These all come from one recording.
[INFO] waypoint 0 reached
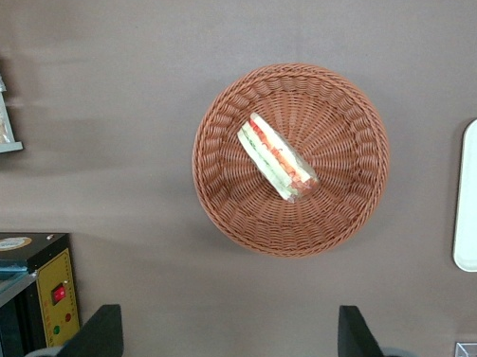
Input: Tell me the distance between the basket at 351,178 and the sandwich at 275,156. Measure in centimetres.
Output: Around 15.6 cm.
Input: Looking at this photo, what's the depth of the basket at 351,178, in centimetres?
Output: It's about 58.1 cm away.
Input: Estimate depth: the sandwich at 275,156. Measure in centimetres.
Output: 50.4 cm, roughly.
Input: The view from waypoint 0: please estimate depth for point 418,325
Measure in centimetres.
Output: 63.9 cm.
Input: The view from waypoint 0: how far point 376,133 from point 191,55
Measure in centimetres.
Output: Just about 30.4 cm.
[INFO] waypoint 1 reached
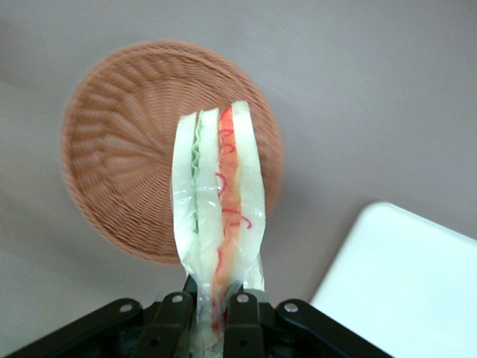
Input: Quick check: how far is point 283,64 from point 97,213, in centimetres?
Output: Somewhere around 33.0 cm.
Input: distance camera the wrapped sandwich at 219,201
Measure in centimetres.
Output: I'd say 14.1 cm.
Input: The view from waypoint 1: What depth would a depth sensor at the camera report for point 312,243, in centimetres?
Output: Around 44.5 cm.
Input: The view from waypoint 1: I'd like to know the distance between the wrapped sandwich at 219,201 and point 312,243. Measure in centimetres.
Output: Looks like 33.8 cm.
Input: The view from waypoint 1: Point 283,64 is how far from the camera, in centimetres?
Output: 39.0 cm from the camera.
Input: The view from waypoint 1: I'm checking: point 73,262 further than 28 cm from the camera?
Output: yep
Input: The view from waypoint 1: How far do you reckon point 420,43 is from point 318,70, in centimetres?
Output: 13.3 cm
